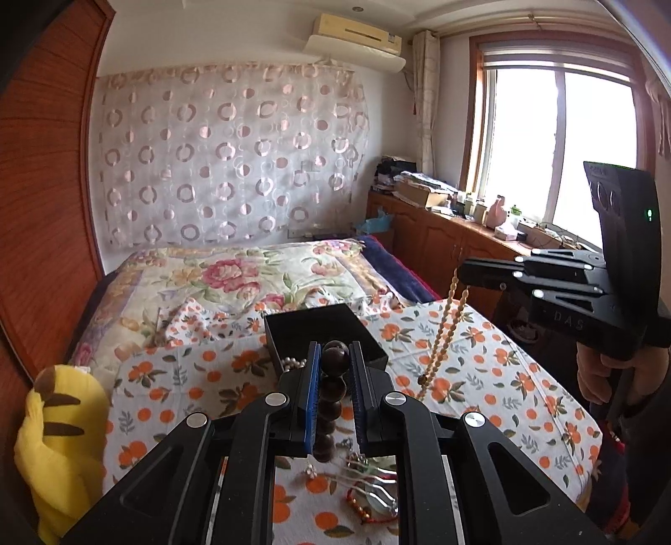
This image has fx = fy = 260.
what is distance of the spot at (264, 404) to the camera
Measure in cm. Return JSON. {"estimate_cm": 7.5}
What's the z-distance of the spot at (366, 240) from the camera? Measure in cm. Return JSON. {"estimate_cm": 157.1}
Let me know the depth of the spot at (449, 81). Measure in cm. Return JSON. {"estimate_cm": 157.1}
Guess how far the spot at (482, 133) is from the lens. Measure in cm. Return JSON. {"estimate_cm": 157.7}
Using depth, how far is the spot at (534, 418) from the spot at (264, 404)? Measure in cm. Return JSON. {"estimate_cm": 40.6}
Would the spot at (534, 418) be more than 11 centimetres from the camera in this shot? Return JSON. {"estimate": true}
